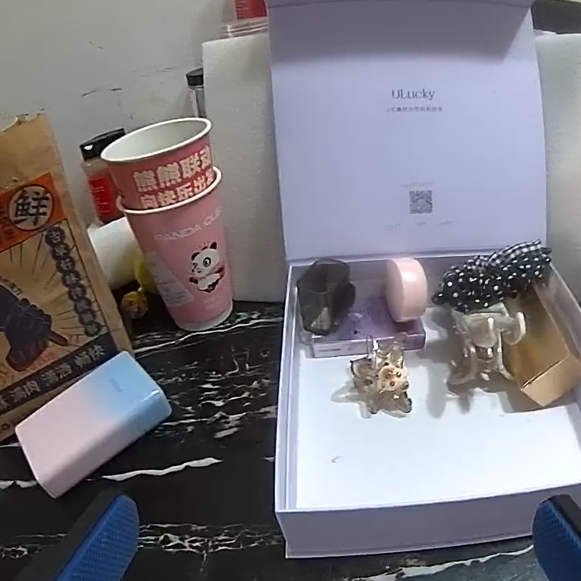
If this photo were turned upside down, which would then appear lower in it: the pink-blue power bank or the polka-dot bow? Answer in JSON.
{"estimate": "the polka-dot bow"}
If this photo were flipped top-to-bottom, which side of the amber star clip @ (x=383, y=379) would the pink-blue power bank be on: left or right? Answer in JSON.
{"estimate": "left"}
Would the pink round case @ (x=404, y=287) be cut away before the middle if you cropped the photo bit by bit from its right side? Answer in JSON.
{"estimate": "yes"}
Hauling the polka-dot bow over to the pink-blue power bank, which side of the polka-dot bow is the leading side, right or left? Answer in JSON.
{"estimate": "left"}
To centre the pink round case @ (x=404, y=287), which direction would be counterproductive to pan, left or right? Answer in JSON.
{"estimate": "left"}
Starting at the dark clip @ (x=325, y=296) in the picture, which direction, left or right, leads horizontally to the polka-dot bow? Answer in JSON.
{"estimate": "right"}
